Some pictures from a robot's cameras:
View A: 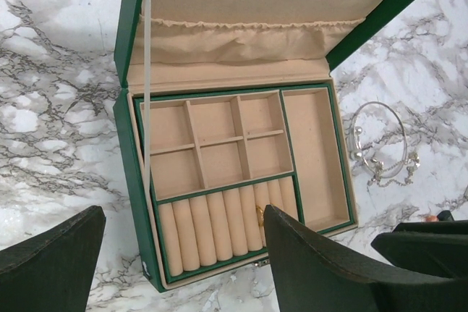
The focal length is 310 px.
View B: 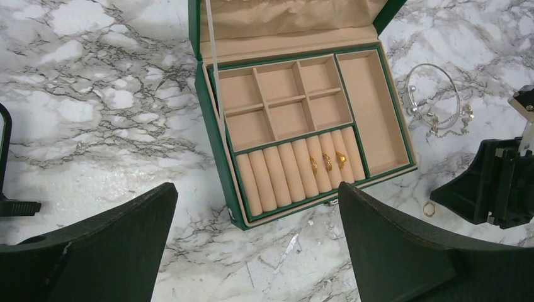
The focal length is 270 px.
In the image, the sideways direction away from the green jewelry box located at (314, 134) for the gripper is left.
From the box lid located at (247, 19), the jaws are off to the right as seen in the photo.
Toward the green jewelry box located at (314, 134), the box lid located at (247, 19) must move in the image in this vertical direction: down.
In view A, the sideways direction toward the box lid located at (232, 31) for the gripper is right.
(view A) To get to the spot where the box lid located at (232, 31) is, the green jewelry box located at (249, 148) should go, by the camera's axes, 2.5 cm left, 8.5 cm up and 7.2 cm back.
